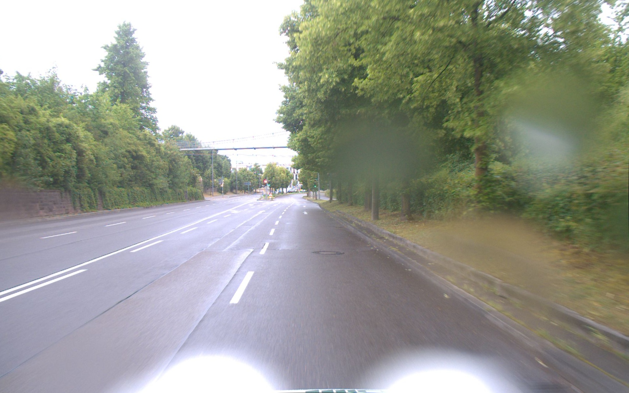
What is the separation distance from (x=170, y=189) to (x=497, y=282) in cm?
5038

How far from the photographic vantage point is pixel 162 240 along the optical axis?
16222 mm

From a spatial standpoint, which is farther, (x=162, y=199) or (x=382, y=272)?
(x=162, y=199)

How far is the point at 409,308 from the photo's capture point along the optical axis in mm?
7155

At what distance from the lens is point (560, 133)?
2486 centimetres

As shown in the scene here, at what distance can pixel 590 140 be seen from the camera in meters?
20.9

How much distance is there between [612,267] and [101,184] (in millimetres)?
31794

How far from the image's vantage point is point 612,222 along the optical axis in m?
8.08

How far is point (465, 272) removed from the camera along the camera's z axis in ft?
29.6

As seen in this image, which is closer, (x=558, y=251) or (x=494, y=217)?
(x=558, y=251)

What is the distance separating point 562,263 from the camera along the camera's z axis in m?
7.84

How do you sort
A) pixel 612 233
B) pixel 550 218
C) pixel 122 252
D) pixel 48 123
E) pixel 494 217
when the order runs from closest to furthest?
pixel 612 233 → pixel 550 218 → pixel 494 217 → pixel 122 252 → pixel 48 123

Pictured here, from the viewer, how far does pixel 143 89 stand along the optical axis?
235 ft

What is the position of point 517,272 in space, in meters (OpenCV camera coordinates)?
(2.91, 1.11, 7.77)

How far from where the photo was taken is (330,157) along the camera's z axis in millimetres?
45491

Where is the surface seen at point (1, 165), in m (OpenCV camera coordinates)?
(-13.10, -1.09, 21.74)

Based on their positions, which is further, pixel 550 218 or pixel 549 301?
pixel 550 218

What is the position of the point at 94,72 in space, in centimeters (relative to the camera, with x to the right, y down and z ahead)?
(-2696, -1378, 6341)

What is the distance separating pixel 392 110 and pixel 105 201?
2360 cm

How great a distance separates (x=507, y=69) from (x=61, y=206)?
2419 cm

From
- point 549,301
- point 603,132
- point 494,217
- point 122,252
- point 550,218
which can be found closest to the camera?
point 549,301

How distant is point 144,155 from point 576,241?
125 ft

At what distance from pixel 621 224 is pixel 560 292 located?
2119 mm
